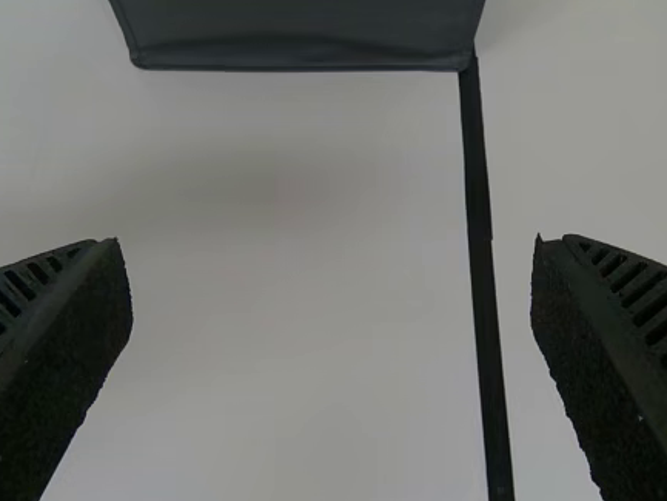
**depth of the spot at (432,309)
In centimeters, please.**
44.6 cm

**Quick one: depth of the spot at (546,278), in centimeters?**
10.6 cm

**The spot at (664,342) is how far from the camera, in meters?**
0.081 m

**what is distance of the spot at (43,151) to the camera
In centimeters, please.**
50.0 cm

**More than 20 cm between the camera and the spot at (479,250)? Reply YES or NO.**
YES

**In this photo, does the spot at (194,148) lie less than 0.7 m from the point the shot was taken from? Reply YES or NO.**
YES

